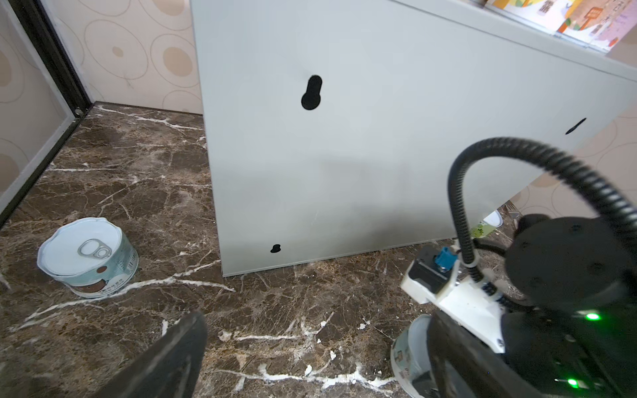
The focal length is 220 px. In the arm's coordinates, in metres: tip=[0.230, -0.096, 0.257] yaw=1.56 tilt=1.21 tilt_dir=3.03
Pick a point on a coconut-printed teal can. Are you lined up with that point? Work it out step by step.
Coconut-printed teal can: at (87, 256)
Where the gripper would land if it went straight down: (261, 384)
Gap right in the picture: about -0.220 m
Gap up in the picture: about 0.105 m
Picture right, in the arm's axes = (cos(yaw), sin(yaw)) = (cos(1.56), sin(1.56)) = (0.011, 1.000)
Picture up, in the arm's axes = (-sin(yaw), cos(yaw)) = (-1.000, 0.011)
Move = gap right * picture right + gap up * picture up = -0.220 * (0.011, 1.000) + 0.105 * (-1.000, 0.011) = (-0.107, -0.219) m
Target = tip + move = (0.230, -0.096) + (-0.107, -0.219) = (0.123, -0.315) m
Distance to move = sqrt((-0.107)^2 + (-0.219)^2) = 0.244 m
Lined up (within 0.02 m)? 0.244 >= 0.02, so no
